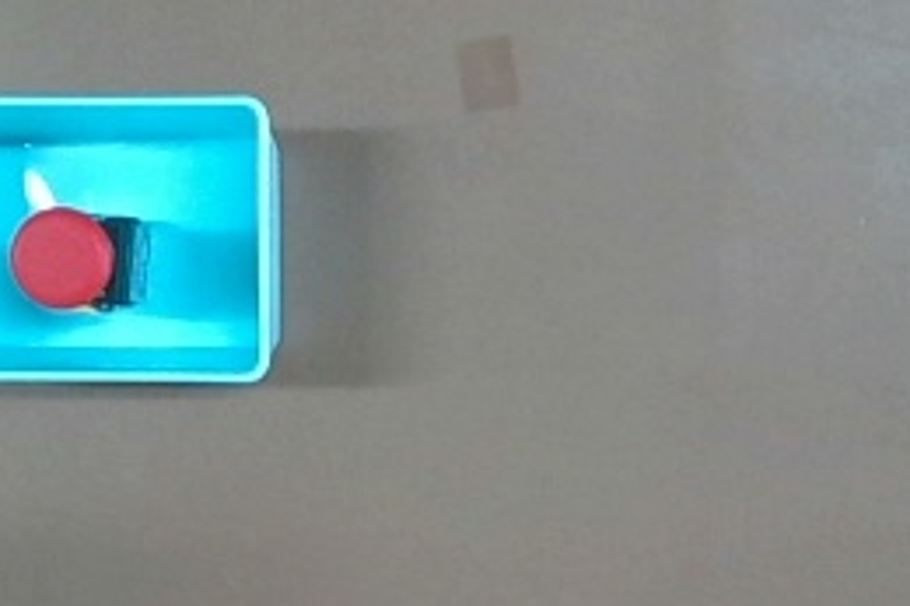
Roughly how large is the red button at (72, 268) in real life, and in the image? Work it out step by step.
True size ≈ 3.9 cm
Edge pixels: (26, 222), (100, 296)
Apparent size = √((100 − 26)² + (296 − 222)²) = 105 px
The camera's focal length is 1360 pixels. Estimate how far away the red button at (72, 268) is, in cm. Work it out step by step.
Distance = focal length × true size ÷ apparent size = 1360 × 3.9 ÷ 105 = 50.5 cm
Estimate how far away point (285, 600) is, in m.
0.598
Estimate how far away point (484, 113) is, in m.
0.579
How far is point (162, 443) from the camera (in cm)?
59.3
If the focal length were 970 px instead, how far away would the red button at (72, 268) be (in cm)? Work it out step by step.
Distance = focal length × true size ÷ apparent size = 970 × 3.9 ÷ 105 = 36.0 cm
